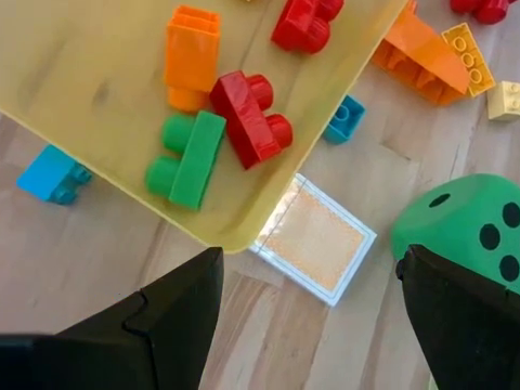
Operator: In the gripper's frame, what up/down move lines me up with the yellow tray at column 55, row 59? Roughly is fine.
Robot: Up by 6 cm
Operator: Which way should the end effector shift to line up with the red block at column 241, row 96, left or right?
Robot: Left
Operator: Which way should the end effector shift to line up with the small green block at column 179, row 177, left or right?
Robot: Left
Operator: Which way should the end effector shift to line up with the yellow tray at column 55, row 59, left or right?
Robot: Left
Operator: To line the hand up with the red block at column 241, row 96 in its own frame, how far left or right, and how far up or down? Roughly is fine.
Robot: Left by 4 cm, then up by 4 cm
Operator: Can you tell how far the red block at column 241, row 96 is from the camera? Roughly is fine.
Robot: 24 cm
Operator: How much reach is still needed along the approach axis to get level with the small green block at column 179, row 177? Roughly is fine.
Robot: 12 cm
